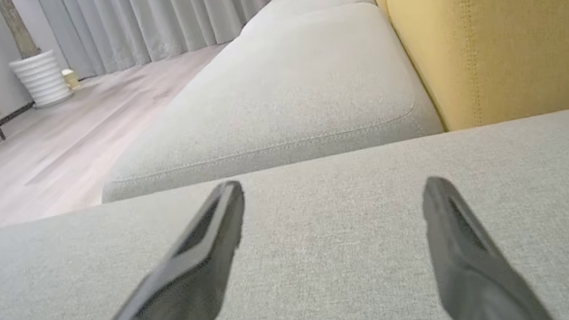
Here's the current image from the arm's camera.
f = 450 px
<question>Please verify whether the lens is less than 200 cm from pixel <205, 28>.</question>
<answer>No</answer>
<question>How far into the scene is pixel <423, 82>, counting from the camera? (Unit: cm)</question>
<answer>83.6 cm</answer>
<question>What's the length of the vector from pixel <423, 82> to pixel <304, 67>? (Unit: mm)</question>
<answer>233 mm</answer>
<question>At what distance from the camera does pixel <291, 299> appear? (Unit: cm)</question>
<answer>29.2 cm</answer>
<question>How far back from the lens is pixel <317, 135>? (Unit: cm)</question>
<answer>65.4 cm</answer>
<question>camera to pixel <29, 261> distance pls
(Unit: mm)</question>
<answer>463 mm</answer>
